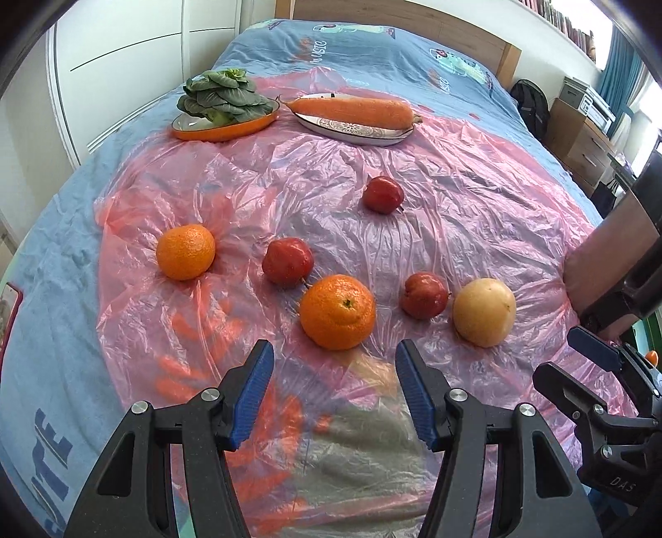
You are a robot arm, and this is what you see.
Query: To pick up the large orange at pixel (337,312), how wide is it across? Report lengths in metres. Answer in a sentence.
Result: That'd be about 0.044 m.
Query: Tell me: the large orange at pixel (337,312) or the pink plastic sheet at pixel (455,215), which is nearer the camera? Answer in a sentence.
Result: The large orange is nearer the lens.
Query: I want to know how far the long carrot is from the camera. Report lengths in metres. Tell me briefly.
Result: 0.299 m or so.
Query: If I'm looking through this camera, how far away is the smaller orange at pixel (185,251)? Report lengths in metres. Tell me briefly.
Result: 0.148 m from the camera.
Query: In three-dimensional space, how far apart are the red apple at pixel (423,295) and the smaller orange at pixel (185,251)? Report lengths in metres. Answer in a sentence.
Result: It's about 0.159 m.
